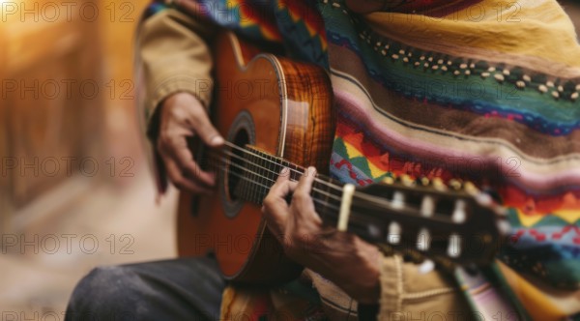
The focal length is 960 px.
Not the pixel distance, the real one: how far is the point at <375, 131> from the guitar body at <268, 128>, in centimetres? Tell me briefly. Around 17 cm.
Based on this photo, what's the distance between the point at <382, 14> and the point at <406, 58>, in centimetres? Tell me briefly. 7 cm
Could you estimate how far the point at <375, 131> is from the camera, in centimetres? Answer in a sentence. It's about 135 cm away.
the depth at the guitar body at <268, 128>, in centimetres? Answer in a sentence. I'd estimate 141 cm.
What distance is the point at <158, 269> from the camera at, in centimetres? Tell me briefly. 153 cm or so.
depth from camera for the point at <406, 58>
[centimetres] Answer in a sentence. It's about 133 cm away.
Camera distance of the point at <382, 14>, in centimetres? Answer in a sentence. Its depth is about 134 cm.
